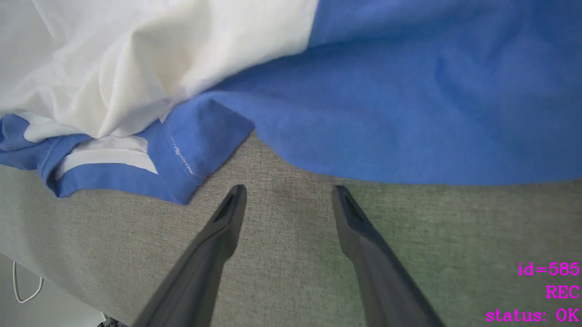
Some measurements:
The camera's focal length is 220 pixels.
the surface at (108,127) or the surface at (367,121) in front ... the surface at (367,121)
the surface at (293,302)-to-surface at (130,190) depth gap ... 4.1cm
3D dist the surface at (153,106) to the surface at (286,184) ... 8.6cm
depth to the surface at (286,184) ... 11.2cm
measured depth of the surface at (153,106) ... 12.4cm
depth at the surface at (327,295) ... 10.1cm
